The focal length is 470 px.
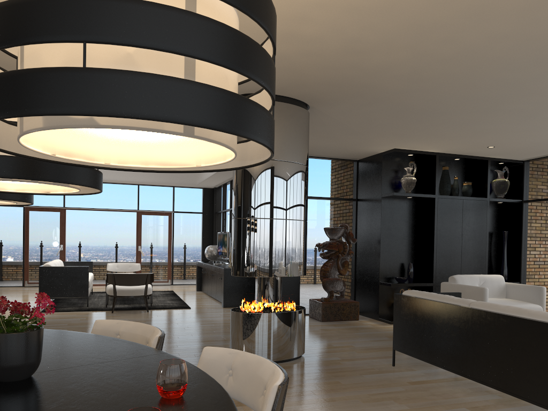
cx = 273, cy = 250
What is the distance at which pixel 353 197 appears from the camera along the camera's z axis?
8454 millimetres

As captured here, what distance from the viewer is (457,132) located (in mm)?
6237

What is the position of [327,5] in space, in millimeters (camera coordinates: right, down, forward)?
(337, -1534, 2957)

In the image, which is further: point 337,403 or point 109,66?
point 337,403

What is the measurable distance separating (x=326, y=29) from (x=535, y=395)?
2892 mm

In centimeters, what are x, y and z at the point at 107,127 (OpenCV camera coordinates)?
(-25, -18, 71)

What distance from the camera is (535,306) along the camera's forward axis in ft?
19.6

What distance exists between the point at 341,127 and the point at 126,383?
5.11 m

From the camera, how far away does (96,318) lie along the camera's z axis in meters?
7.44

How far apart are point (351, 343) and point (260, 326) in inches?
63.9

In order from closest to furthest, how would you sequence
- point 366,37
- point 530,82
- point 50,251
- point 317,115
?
point 366,37 < point 530,82 < point 317,115 < point 50,251

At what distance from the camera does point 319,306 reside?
7.53 m

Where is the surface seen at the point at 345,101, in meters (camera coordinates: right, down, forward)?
(0.76, -1.56, 4.96)

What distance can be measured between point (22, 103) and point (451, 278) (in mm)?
6377

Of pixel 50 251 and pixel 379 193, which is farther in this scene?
pixel 50 251

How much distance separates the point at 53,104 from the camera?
0.64 meters

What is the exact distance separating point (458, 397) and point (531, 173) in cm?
565

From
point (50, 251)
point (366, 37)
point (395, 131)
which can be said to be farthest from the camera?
point (50, 251)

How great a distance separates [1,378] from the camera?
5.10ft

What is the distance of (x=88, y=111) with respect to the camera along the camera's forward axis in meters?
0.63

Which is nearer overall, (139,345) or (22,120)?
(22,120)

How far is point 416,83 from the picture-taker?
436cm

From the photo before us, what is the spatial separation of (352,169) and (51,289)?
225 inches
